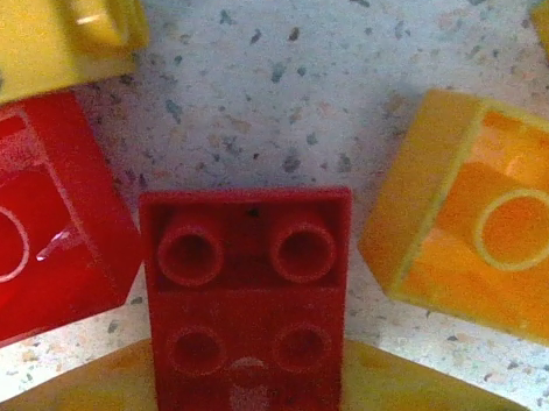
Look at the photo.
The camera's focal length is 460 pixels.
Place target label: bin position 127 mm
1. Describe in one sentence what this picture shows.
A close-up view of red, yellow and orange plastic toy bricks lying on a light speckled surface.
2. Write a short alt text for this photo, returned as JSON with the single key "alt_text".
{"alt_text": "Red, yellow and orange plastic toy bricks on a pale speckled surface"}
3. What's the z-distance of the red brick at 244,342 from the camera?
7.3 centimetres
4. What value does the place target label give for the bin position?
127 mm
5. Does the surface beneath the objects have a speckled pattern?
Yes, the surface is covered in small speckles.
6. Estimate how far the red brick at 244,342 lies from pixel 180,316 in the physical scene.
1.1 centimetres
